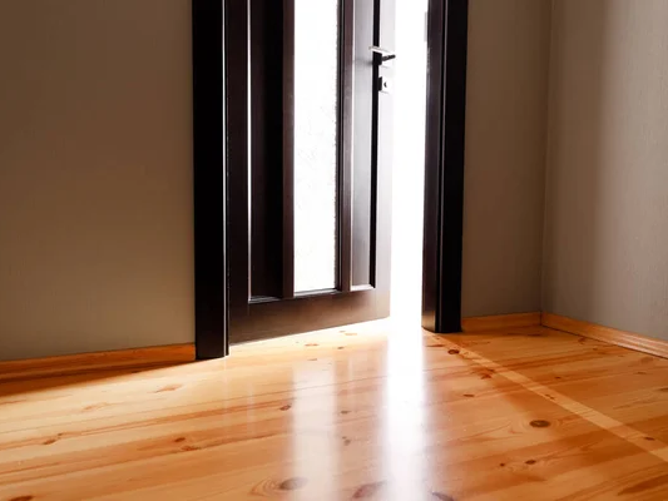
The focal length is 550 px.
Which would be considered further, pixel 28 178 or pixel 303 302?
pixel 303 302

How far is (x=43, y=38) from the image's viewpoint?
1509 millimetres

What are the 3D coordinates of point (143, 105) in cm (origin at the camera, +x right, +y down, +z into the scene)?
(-56, -43, 163)

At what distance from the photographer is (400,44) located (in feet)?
11.3

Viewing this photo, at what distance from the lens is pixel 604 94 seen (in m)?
2.03

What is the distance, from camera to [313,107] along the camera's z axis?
2086 mm

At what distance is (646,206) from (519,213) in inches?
19.1

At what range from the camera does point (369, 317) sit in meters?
2.31

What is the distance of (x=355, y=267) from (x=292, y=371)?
0.70 meters

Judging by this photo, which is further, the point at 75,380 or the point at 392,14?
the point at 392,14

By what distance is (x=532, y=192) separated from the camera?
2.27m

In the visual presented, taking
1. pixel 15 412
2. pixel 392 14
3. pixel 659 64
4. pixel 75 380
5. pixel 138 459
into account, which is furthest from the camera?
pixel 392 14

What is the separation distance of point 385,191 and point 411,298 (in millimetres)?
1111

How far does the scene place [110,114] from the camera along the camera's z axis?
5.23ft

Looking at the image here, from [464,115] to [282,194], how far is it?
2.49ft

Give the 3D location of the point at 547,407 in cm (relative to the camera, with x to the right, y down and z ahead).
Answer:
(51, 38, 134)

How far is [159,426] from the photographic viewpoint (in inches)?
47.9

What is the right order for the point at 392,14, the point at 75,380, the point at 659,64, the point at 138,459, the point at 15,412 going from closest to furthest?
1. the point at 138,459
2. the point at 15,412
3. the point at 75,380
4. the point at 659,64
5. the point at 392,14

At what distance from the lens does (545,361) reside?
5.77 ft

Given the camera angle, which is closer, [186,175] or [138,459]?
[138,459]

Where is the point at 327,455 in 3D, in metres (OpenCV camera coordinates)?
(-0.01, 0.40, 1.07)

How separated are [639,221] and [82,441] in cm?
181

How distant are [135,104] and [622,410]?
1.54m
